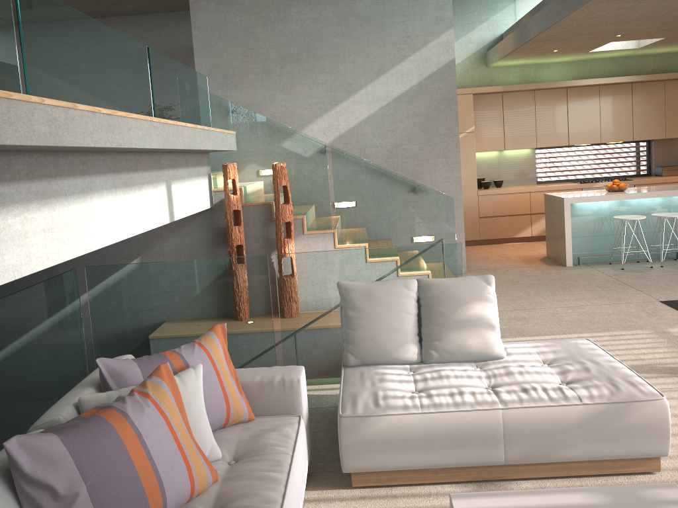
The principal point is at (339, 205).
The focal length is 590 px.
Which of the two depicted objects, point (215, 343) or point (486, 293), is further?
point (486, 293)

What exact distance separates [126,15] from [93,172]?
7653mm

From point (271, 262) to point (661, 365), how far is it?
12.1ft

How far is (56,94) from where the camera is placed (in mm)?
2906

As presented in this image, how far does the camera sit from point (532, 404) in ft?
9.21

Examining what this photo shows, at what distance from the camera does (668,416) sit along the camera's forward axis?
277 cm

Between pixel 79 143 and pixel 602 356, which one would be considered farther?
pixel 602 356

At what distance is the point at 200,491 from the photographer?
2.19 m

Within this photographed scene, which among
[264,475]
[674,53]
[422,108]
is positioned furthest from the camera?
[674,53]

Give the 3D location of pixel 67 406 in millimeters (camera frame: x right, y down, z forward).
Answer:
(-1039, 773, 2243)

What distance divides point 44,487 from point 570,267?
691 cm

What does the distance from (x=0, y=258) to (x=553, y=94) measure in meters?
8.90

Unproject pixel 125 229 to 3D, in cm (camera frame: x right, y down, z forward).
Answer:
(-141, 16, 385)

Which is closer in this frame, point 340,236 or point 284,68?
point 340,236

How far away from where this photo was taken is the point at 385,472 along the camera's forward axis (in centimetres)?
288

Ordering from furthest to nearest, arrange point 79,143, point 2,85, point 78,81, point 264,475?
point 78,81 → point 79,143 → point 2,85 → point 264,475

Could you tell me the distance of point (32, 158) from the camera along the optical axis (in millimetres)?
2810

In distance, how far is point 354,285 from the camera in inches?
139

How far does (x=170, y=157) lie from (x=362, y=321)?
236 centimetres

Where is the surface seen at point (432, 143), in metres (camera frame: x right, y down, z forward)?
(1.19, -0.78, 7.48)

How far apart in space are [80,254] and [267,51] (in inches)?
189

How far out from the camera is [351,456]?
2.83 m

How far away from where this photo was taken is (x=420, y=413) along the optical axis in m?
2.82
